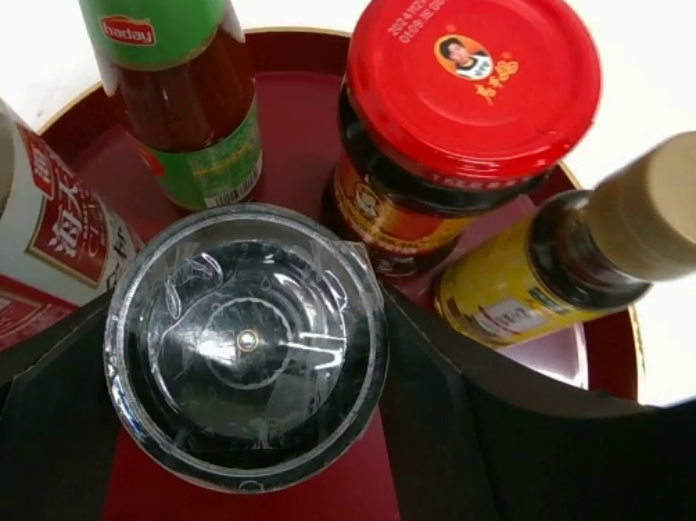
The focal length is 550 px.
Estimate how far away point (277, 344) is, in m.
0.117
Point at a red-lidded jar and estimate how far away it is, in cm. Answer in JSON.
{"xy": [472, 85], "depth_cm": 13.8}
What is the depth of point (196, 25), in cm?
14.4
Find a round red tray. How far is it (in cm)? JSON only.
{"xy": [343, 511], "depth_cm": 23.0}
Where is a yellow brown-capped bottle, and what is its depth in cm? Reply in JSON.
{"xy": [592, 248], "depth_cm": 13.6}
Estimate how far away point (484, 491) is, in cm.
7.0
